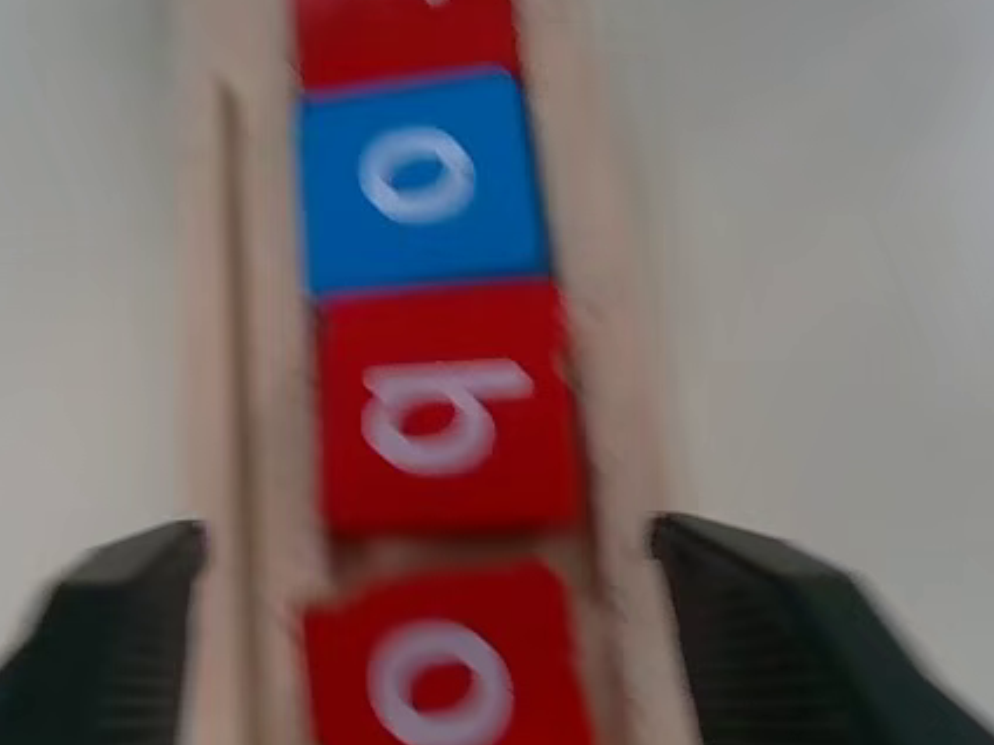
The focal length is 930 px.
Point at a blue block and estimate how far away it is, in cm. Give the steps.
Location: (416, 169)
Edge pixels: (304, 193), (532, 170)
Apparent span = √((532 - 304)² + (193 - 170)²) = 229 px
Real span ≈ 2.9 cm
Distance = focal length · real span / apparent span = 930 · 2.9 / 229 = 11.8 cm
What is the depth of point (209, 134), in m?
0.13
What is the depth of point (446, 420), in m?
0.10
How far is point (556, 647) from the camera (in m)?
0.10
